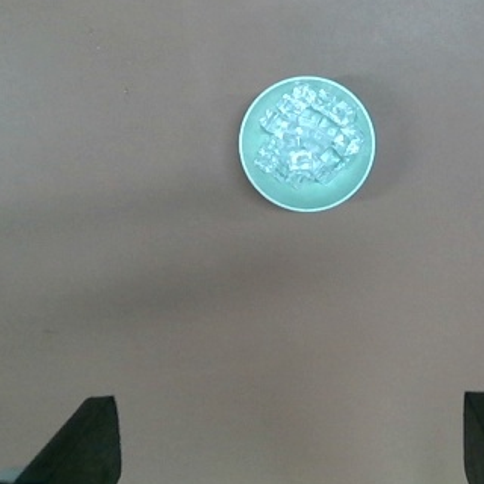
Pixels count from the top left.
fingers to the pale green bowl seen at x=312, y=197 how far 44.5 centimeters.
